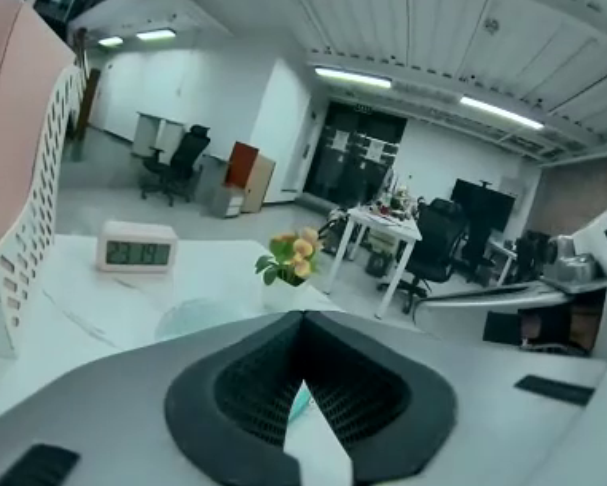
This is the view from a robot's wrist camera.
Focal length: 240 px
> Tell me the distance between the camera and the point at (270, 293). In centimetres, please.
41.8 centimetres
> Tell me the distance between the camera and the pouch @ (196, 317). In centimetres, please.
25.7 centimetres
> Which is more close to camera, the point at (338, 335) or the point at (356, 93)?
the point at (338, 335)
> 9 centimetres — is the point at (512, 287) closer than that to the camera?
no
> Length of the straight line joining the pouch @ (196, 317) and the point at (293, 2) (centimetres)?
323.5 centimetres
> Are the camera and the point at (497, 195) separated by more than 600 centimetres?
no
